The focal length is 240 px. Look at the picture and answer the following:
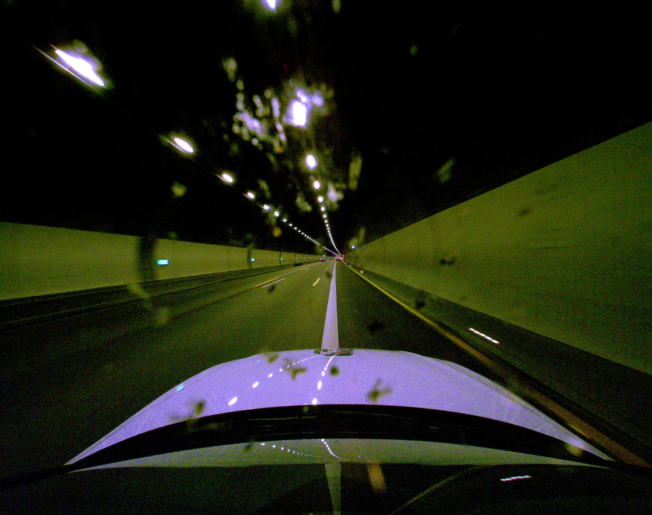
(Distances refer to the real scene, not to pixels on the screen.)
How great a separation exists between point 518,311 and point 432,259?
501cm

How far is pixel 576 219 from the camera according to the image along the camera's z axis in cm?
395

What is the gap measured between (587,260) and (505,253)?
1817mm

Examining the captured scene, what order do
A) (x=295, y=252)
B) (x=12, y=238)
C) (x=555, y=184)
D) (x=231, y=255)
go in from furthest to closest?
(x=295, y=252) → (x=231, y=255) → (x=12, y=238) → (x=555, y=184)

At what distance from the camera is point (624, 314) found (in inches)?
126

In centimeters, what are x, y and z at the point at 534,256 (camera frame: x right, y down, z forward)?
(400, 1, 477)

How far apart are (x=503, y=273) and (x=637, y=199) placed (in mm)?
2699

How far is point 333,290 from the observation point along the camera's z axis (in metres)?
11.3

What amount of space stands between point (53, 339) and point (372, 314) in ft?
22.0

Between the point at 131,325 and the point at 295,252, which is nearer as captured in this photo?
the point at 131,325

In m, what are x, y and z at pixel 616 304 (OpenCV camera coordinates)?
(3.90, 0.66, 3.33)

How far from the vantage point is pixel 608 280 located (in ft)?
11.4

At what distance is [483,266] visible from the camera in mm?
6405

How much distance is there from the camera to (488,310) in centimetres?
583

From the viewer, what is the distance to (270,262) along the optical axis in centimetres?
4728

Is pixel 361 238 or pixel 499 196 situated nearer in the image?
pixel 499 196

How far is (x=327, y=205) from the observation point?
2774cm

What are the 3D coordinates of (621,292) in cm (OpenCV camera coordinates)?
(392, 49, 329)

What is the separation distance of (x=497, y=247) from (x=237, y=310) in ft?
23.3

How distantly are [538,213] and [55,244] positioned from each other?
17890 millimetres

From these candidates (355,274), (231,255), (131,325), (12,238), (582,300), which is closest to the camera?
(582,300)

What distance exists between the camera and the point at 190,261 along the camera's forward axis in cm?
2172

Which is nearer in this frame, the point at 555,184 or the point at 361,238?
the point at 555,184
